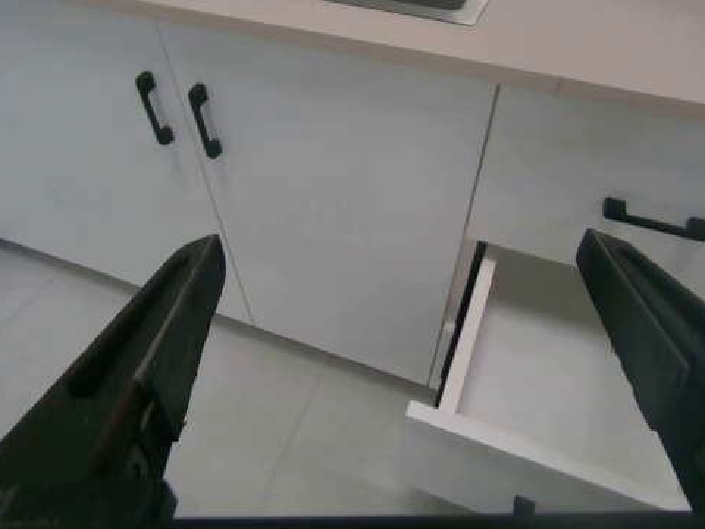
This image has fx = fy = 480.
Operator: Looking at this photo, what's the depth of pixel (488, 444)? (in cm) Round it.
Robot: Roughly 44cm from the viewpoint.
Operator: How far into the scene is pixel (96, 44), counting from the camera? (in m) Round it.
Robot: It's about 0.60m away.
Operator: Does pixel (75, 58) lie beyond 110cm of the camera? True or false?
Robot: False.
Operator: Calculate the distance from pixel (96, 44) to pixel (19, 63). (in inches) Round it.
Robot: Estimated: 7in.
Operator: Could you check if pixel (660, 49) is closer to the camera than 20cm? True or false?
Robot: False.
